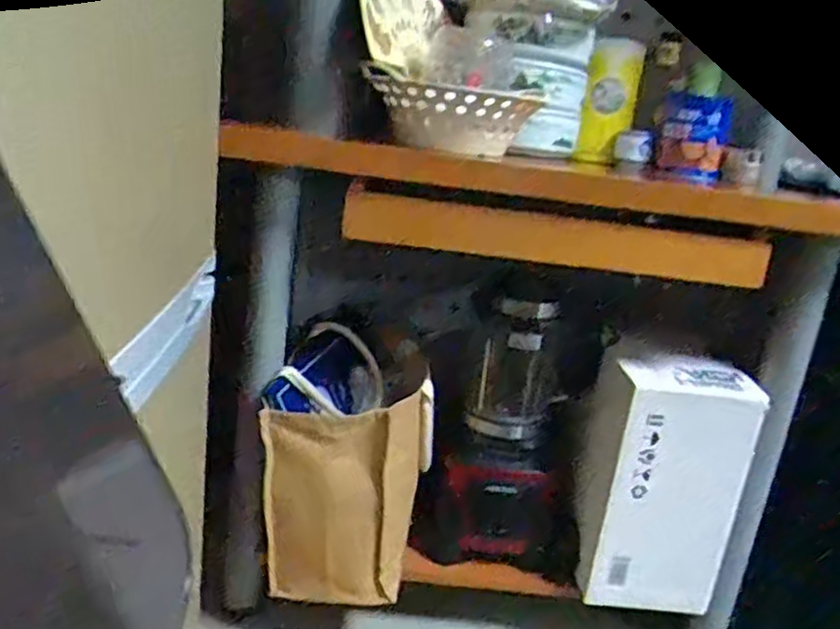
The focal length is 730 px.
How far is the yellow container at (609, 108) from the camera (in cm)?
123.7
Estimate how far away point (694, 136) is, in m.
1.19
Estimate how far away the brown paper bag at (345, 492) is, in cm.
108.6
